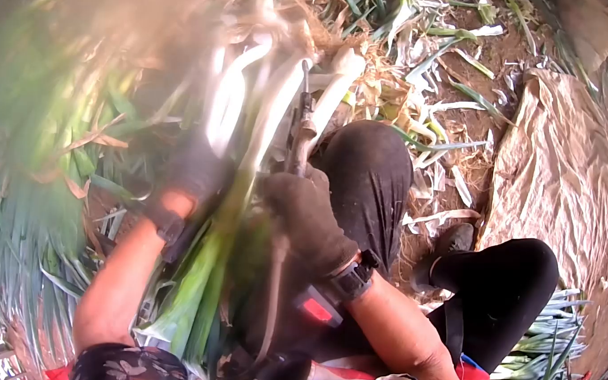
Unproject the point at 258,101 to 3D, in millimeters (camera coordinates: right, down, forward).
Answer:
(-73, -146, 432)

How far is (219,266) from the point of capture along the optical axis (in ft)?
1.164

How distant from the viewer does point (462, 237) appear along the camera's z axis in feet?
2.331

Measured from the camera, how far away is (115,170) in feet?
1.478

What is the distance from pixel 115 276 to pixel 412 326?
344 mm

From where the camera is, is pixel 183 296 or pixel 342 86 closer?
pixel 183 296

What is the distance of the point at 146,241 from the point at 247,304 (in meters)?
0.187

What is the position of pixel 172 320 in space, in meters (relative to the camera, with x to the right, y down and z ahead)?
(-0.163, 0.163, 0.286)

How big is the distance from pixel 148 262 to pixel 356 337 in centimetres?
27.4

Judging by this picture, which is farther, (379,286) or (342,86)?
(342,86)

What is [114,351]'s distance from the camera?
0.174 metres

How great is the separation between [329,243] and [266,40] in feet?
1.119

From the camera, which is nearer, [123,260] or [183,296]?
[123,260]

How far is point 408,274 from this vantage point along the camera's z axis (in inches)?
28.62

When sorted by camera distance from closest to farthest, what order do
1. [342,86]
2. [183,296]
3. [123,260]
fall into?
[123,260] → [183,296] → [342,86]

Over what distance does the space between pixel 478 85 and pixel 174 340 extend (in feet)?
3.526

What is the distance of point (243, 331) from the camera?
1.191 ft

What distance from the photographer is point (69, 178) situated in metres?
0.347

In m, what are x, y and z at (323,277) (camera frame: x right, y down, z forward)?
(0.022, 0.093, 0.283)

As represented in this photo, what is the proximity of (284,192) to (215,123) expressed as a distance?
0.642 feet

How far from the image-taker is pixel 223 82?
395mm

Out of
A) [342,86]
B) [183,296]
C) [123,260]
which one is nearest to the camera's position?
[123,260]

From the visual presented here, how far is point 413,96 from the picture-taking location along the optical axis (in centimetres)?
76.2
